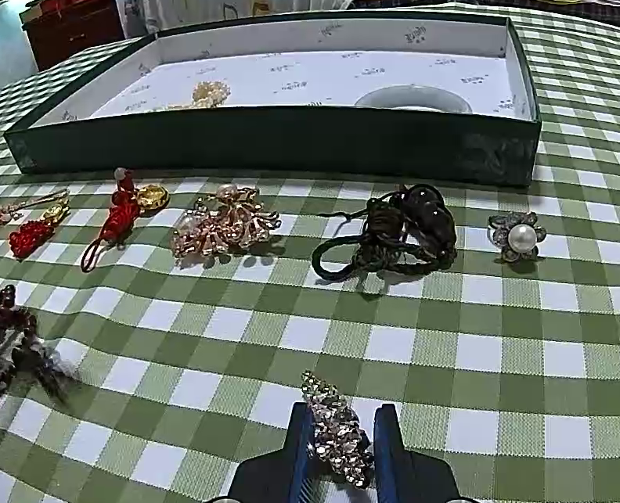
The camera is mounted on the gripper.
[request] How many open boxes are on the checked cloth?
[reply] Just one.
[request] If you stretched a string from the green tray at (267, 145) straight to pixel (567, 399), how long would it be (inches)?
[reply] 7.0 inches
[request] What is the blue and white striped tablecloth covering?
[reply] The cloth is green and white checked; it covers a table.
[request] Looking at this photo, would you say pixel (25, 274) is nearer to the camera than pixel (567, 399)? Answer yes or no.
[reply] no
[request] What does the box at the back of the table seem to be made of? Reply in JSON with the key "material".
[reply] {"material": "cardboard"}
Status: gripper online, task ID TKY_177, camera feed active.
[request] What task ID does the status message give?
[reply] TKY_177
